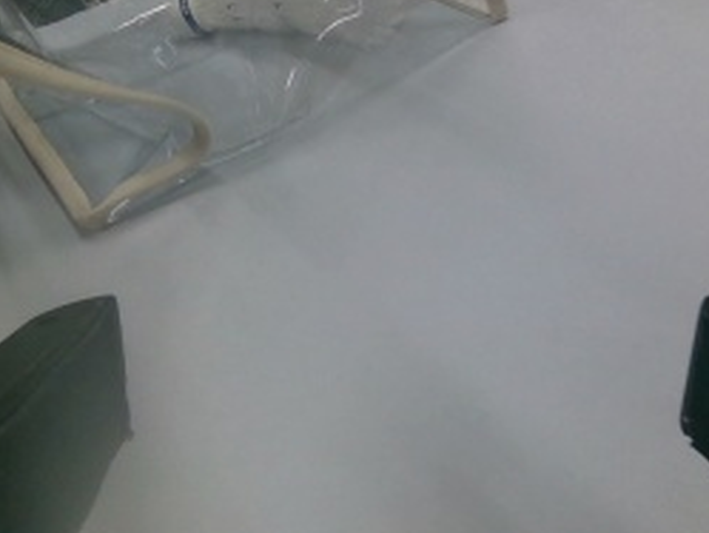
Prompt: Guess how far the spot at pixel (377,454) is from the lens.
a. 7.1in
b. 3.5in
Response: a. 7.1in

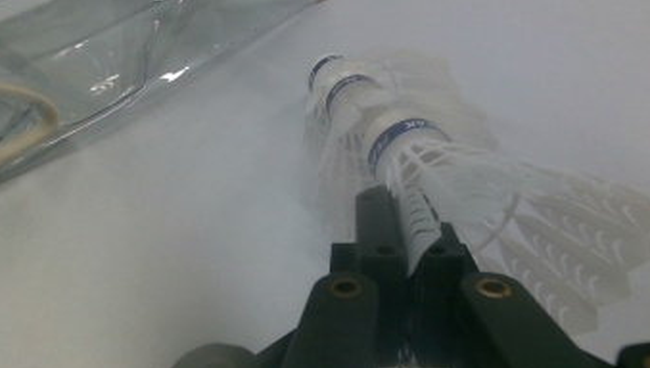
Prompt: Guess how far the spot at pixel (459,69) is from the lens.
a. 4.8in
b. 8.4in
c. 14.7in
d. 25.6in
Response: b. 8.4in

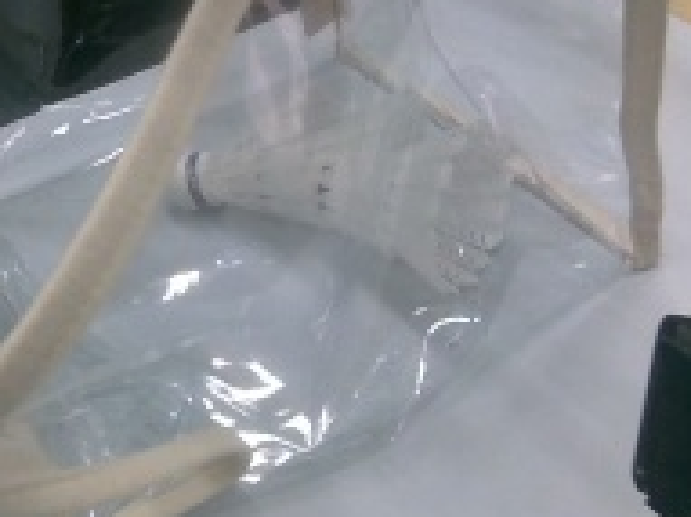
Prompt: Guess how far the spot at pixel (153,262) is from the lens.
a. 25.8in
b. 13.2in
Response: b. 13.2in

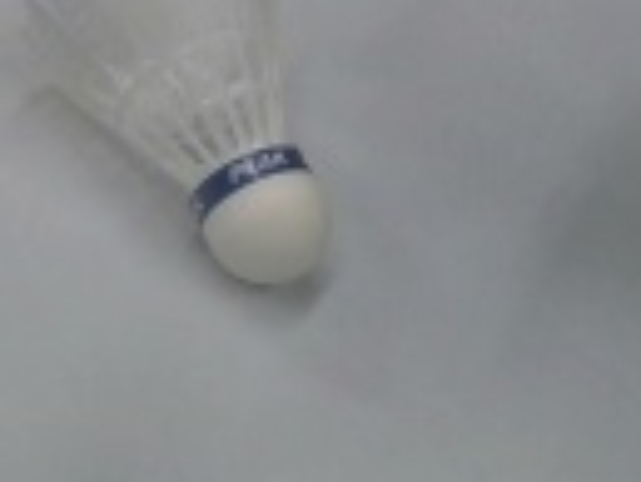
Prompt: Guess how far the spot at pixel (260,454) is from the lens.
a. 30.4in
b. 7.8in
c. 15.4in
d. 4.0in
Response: b. 7.8in

